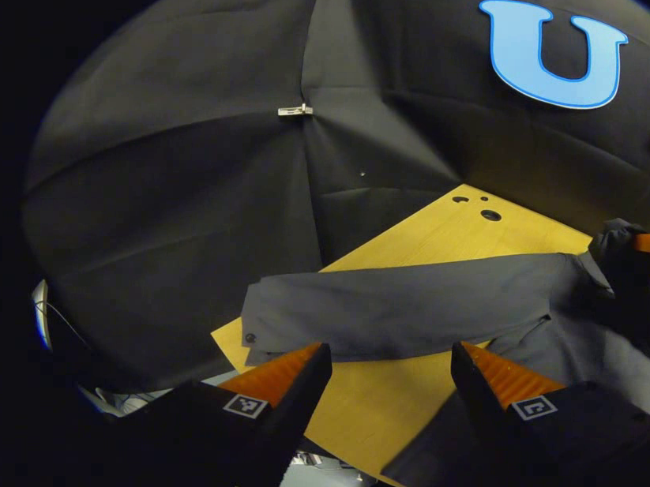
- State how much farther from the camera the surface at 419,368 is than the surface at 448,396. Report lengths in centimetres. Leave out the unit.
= 4
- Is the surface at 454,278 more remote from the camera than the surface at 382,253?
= no
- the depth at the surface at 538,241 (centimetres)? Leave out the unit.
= 41
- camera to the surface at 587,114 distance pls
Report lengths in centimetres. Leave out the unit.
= 23
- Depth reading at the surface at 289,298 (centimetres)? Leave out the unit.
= 34
